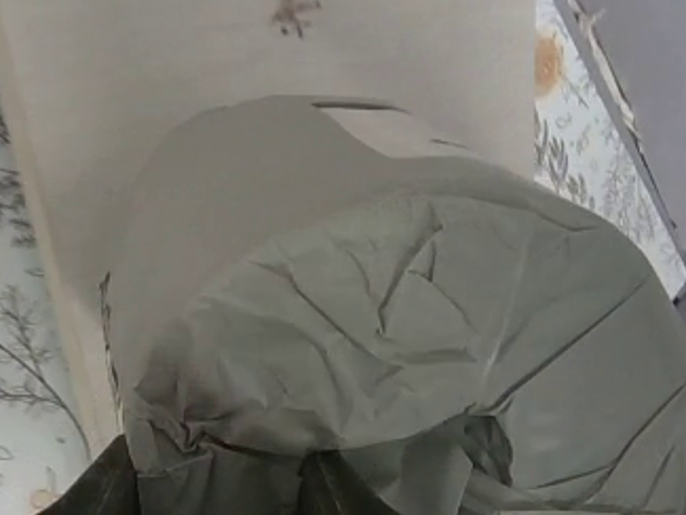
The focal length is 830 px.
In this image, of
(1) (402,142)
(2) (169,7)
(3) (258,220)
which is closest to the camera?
(3) (258,220)

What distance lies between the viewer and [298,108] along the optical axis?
185mm

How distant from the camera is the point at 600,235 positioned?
0.452ft

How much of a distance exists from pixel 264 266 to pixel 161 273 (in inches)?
1.02

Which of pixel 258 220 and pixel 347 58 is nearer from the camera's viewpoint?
pixel 258 220

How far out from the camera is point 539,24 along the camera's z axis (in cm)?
42.8

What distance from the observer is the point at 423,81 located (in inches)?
11.75

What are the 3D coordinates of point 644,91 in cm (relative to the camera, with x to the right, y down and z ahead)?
(16.3, -8.9, 49.0)

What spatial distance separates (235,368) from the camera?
0.117m

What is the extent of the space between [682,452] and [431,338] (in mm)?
59

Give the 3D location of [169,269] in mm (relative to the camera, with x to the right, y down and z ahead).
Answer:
(-28, 2, 132)

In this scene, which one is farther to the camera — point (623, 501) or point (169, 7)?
point (169, 7)

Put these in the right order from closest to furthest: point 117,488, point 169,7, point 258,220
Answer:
point 117,488
point 258,220
point 169,7

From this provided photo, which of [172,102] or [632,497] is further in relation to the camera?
[172,102]

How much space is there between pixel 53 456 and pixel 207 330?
225 mm

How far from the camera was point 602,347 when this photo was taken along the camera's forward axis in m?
0.141

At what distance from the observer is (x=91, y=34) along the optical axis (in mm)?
220

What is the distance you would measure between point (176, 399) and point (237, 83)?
15.2 centimetres

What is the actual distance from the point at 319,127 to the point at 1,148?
0.154m

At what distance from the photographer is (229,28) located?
0.246 metres

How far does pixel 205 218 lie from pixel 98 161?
100 millimetres

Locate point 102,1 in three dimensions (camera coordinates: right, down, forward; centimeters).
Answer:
(-6.4, -6.8, 22.0)

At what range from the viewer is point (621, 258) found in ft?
0.459
